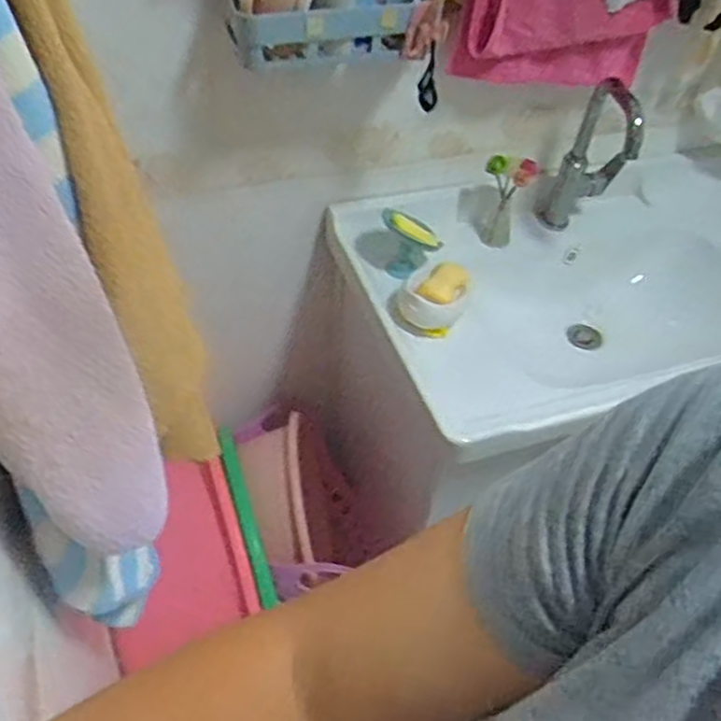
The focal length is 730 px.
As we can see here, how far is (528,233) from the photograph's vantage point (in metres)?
1.164

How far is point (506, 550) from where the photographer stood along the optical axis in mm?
284

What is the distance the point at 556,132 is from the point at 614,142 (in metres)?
0.091

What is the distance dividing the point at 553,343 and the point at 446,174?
31.9 centimetres

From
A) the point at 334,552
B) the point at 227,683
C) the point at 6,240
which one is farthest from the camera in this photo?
the point at 334,552

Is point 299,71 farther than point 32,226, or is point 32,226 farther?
point 299,71

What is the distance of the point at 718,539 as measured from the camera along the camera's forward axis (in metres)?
0.223

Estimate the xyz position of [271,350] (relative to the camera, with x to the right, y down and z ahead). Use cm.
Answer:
(-16.4, -1.8, 133.9)

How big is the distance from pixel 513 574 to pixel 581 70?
0.915 metres

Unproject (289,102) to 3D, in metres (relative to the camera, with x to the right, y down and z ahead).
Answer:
(-0.090, -0.331, 0.934)

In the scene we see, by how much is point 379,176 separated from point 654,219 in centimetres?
46.0

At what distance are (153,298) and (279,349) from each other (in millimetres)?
753

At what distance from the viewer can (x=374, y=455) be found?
142.7cm

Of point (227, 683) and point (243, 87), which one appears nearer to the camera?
point (227, 683)

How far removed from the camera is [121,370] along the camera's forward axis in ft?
1.772

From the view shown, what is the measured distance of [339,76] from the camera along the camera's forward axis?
0.883m

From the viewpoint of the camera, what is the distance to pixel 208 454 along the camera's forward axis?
713mm

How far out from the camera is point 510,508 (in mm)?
299

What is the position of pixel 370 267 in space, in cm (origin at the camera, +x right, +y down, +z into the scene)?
(1.5, -14.2, 111.1)

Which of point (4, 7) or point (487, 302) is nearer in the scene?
point (4, 7)

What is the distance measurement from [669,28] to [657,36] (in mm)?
18

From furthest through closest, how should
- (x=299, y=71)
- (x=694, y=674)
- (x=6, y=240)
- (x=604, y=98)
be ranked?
(x=604, y=98) → (x=299, y=71) → (x=6, y=240) → (x=694, y=674)

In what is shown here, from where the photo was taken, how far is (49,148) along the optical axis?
0.478 metres
